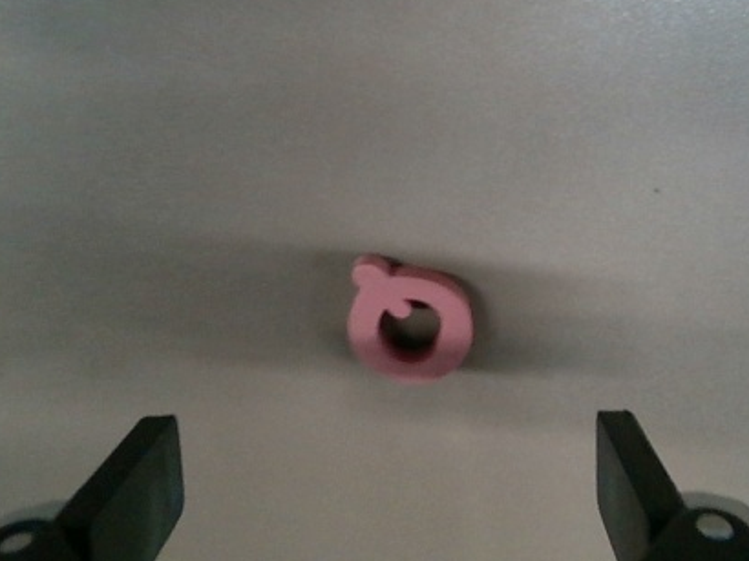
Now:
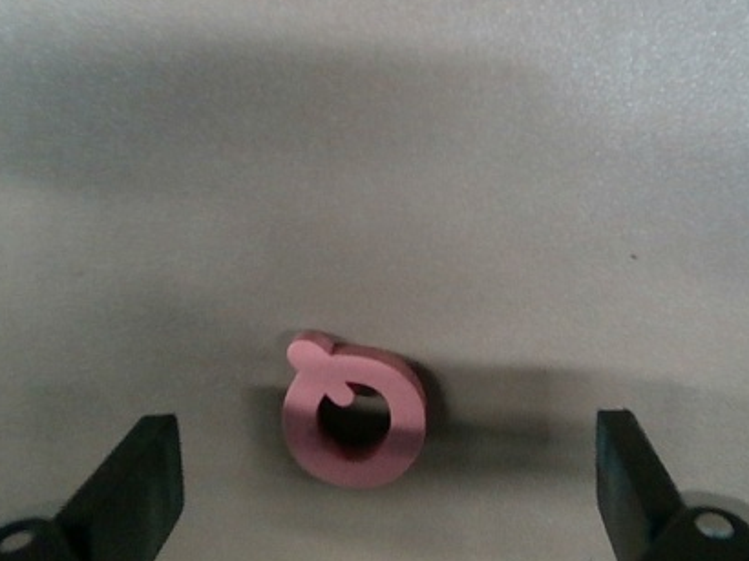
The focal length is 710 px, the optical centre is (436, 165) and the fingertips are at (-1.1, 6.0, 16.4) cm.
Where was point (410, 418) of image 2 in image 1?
[459, 327]
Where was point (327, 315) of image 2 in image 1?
[374, 223]
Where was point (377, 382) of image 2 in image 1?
[429, 298]
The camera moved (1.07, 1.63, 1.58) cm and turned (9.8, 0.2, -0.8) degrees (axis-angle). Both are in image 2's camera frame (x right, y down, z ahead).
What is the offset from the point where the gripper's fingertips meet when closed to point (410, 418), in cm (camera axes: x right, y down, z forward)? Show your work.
In image 1: (459, 327)
Lens distortion: small
Without the rotation = (459, 327) rotated by (-9.8, -0.2, 0.8) degrees = (454, 462)
Parallax in x = 454 - 410 = 44 px
Pixels from centre = 454 - 436 = 18 px
Depth = (focal length * move right - pixels from centre * move ahead) / parallax = (710 * 1.07 - 18 * 1.58) / 44 = (759.7 - 28.44) / 44 = 731.26 / 44 = 16.6 cm
Right of the camera = (x - centre x) * depth / focal length = (410 - 436) * 16.6 / 710 = -0.6 cm
Down from the camera = (y - centre y) * depth / focal length = (418 - 165) * 16.6 / 710 = 5.9 cm
From the fingertips = (right, down, depth) - fingertips = (-0.6, 5.9, 16.6) - (-1.1, 6.0, 16.4) = (0.5, -0.1, 0.2) cm
If I closed now, would that point be between the fingertips? yes
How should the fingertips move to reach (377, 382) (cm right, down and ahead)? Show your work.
In image 1: (429, 298)
Lens distortion: small
Without the rotation = (429, 298) rotated by (-9.8, -0.2, 0.8) degrees = (423, 429)
Parallax in y = 429 - 382 = 47 px
Pixels from centre = 429 - 165 = 264 px
Depth = (focal length * move down - pixels from centre * move ahead) / parallax = (710 * 1.63 - 264 * 1.58) / 47 = (1157.3 - 417.12) / 47 = 740.18 / 47 = 15.7 cm
Right of the camera = (x - centre x) * depth / focal length = (377 - 436) * 15.7 / 710 = -1.3 cm
Down from the camera = (y - centre y) * depth / focal length = (382 - 165) * 15.7 / 710 = 4.8 cm
From the fingertips = (right, down, depth) - fingertips = (-1.3, 4.8, 15.7) - (-1.1, 6.0, 16.4) = (-0.2, -1.2, -0.7) cm
If I closed now, would that point be between the fingertips? maybe
